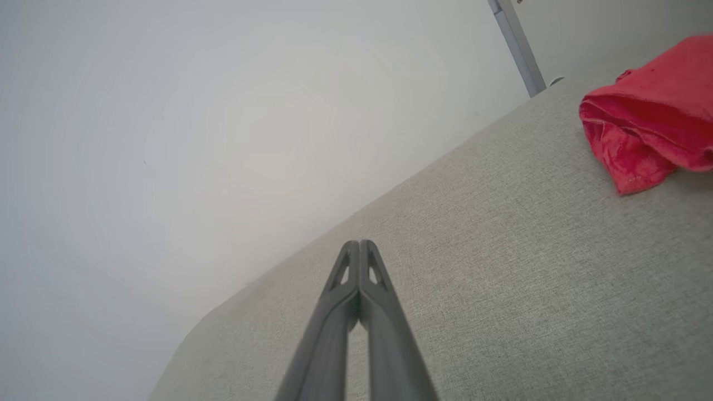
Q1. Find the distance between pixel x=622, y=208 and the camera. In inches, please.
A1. Pixel x=622, y=208 has a depth from the camera of 7.4in.

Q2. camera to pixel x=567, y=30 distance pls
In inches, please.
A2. From the lens, pixel x=567, y=30 is about 19.7in away.

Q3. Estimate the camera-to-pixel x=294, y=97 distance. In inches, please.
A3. From where the picture was taken, pixel x=294, y=97 is about 21.4in away.

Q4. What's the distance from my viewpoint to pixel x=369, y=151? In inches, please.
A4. Pixel x=369, y=151 sits 23.2in from the camera.

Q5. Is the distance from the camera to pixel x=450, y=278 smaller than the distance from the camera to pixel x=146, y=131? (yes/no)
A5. Yes.

